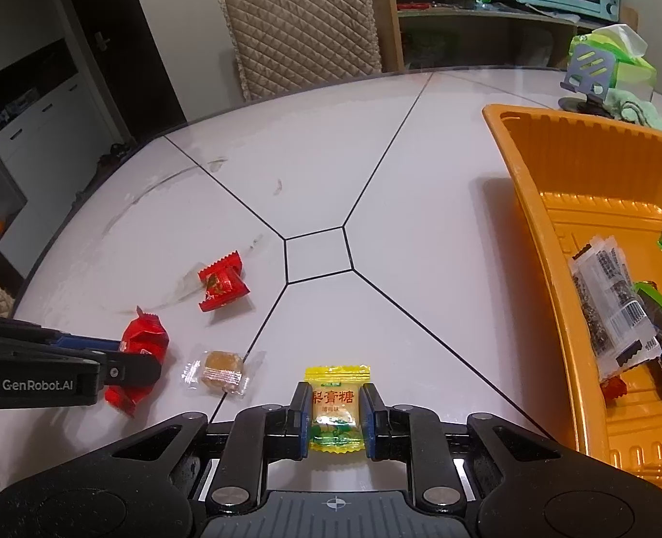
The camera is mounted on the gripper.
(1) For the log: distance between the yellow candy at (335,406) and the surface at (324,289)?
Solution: About 0.107m.
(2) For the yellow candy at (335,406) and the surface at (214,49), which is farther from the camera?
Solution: The surface at (214,49).
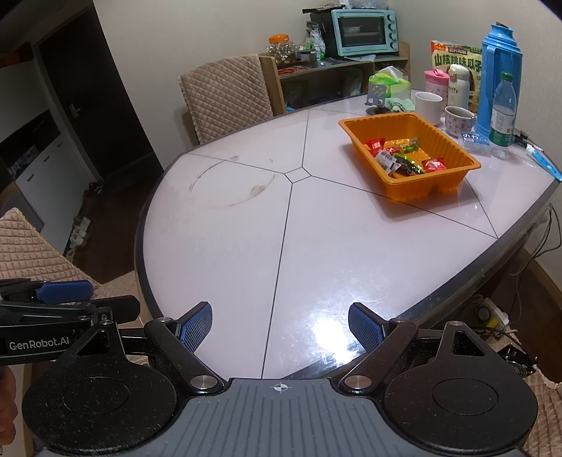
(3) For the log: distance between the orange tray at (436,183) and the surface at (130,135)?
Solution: About 3.090m.
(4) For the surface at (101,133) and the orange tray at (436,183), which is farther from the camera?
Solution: The surface at (101,133).
